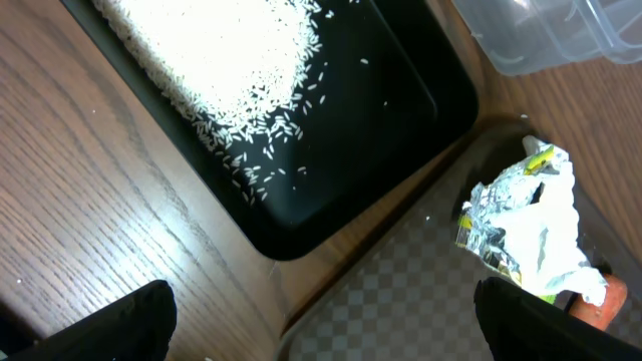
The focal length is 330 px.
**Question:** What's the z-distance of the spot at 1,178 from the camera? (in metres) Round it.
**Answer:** About 0.21 metres from the camera.

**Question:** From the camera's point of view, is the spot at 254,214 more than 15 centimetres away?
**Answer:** yes

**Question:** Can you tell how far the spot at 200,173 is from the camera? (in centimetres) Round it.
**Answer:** Roughly 21 centimetres from the viewpoint.

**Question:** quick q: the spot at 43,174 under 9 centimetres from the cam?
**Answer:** no

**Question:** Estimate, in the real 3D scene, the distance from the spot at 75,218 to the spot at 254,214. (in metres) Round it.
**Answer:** My estimate is 0.12 metres.

